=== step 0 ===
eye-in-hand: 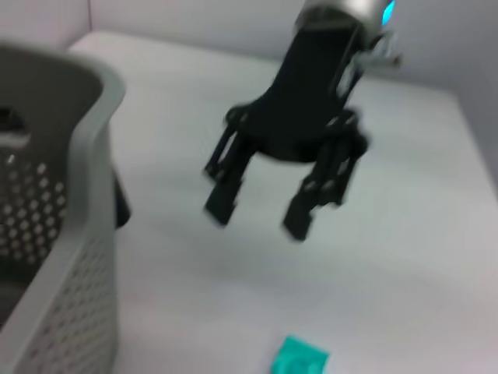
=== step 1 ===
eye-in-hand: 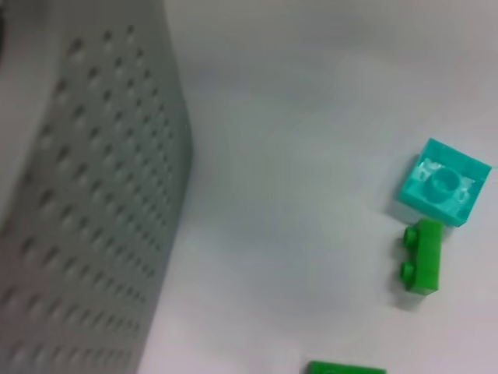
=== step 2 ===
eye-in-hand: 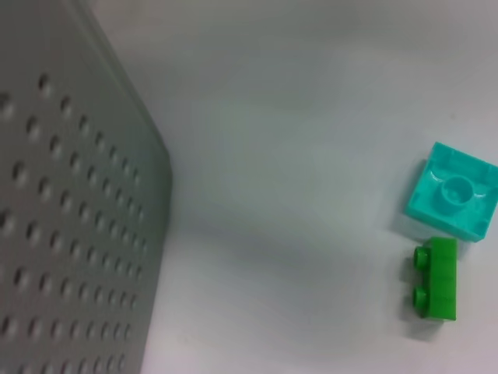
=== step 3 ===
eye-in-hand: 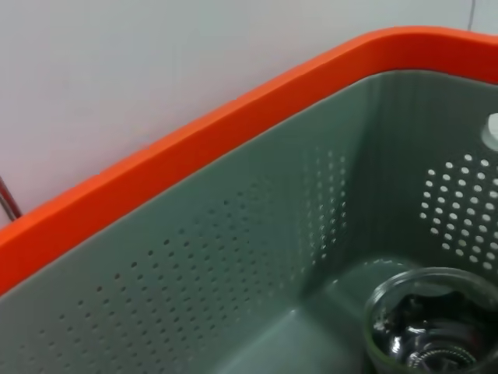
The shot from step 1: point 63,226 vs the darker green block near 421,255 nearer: point 63,226
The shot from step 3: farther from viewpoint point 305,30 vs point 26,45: point 305,30
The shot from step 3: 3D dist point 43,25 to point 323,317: 0.273 m
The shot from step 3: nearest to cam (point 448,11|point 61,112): point 61,112
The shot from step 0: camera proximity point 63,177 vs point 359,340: point 63,177
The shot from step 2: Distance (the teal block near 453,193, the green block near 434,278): 0.039 m
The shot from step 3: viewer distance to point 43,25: 0.194 m
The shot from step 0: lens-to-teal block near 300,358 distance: 0.323 m
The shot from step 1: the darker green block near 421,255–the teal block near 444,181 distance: 0.041 m
